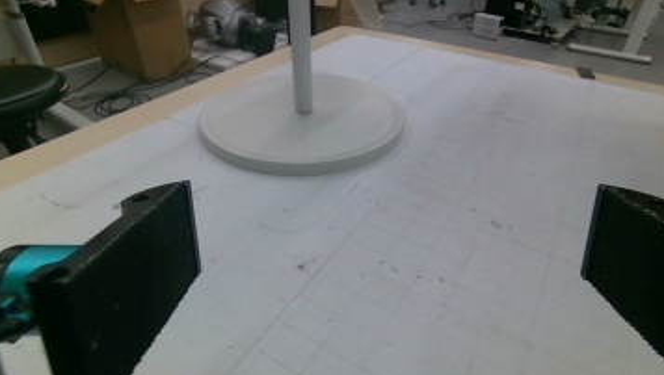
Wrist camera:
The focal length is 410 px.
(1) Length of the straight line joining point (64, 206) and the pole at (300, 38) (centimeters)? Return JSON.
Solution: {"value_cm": 23.9}
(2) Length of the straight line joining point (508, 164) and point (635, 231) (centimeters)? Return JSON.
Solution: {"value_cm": 31.4}
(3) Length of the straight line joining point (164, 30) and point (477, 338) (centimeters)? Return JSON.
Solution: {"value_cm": 229.8}
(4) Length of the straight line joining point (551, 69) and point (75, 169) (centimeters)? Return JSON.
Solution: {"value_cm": 64.6}
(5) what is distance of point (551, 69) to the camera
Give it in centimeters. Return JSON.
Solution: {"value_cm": 61.4}
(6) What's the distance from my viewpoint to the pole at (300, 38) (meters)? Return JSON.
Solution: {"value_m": 0.374}
